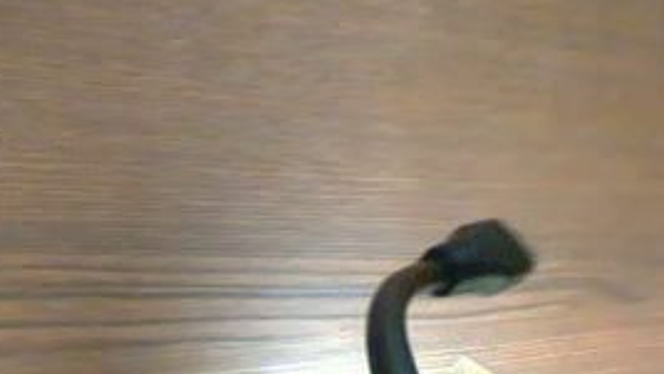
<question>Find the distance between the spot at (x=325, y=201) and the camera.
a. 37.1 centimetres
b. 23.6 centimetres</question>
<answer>a. 37.1 centimetres</answer>
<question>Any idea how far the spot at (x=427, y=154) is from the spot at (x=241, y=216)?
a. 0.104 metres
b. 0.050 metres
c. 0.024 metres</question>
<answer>a. 0.104 metres</answer>
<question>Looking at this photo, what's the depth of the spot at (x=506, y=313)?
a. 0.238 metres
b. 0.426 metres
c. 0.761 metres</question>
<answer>b. 0.426 metres</answer>
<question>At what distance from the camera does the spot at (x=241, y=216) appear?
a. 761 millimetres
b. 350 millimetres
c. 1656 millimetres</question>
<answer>b. 350 millimetres</answer>
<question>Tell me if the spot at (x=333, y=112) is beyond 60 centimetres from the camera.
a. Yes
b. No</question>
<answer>b. No</answer>
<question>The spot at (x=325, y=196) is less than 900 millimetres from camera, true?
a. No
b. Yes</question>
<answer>b. Yes</answer>
